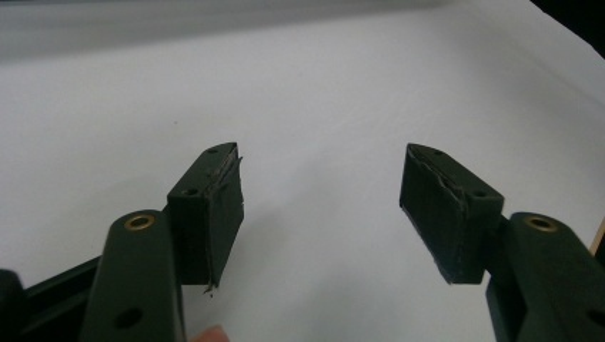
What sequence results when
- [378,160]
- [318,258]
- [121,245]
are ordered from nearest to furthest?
[121,245] → [318,258] → [378,160]

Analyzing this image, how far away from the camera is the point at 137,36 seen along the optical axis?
0.166 m

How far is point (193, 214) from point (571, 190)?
0.889 feet

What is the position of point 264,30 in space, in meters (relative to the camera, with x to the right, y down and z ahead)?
(-0.025, -0.094, 0.206)

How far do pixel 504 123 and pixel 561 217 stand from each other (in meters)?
0.081

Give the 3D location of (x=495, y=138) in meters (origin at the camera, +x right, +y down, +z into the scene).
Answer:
(0.144, -0.024, 0.229)

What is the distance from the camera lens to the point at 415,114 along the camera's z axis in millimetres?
211

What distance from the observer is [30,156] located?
0.116 meters

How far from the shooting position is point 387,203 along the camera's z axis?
0.160m

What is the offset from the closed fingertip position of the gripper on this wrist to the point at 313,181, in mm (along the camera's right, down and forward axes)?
(0, 10, 45)

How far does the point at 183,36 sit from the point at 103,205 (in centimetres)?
11.1

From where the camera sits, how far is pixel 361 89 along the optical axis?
0.206 metres

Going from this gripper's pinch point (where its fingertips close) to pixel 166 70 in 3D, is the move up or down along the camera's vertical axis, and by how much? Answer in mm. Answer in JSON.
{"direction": "up", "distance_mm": 48}

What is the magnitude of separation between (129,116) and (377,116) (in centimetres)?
13.8

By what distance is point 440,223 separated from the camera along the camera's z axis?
86 millimetres

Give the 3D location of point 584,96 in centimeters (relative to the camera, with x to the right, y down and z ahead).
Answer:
(30.5, -8.2, 33.3)

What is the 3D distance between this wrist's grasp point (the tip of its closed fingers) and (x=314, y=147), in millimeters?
57

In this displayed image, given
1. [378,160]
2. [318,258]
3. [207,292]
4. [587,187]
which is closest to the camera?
[207,292]

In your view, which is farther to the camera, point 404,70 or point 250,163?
point 404,70

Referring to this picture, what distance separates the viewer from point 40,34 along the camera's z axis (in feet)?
0.479

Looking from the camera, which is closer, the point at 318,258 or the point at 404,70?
the point at 318,258

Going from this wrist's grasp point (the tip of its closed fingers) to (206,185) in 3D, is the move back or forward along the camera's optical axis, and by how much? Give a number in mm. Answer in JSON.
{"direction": "back", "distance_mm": 32}

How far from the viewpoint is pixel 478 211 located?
0.245 ft

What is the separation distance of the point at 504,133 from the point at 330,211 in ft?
0.579

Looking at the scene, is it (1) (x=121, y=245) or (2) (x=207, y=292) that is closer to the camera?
(1) (x=121, y=245)

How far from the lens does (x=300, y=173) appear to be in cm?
15.2

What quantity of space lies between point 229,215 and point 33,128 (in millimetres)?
96
